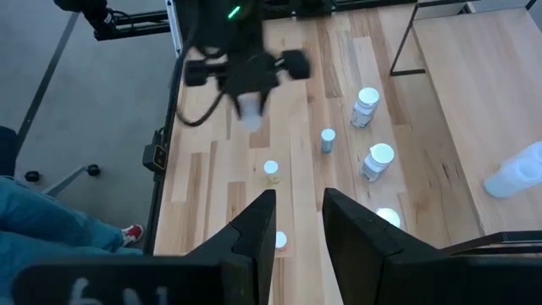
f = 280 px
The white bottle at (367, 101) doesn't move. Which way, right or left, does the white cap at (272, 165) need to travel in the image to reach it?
Right
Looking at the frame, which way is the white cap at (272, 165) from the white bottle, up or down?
Down
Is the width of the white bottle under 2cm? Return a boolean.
False
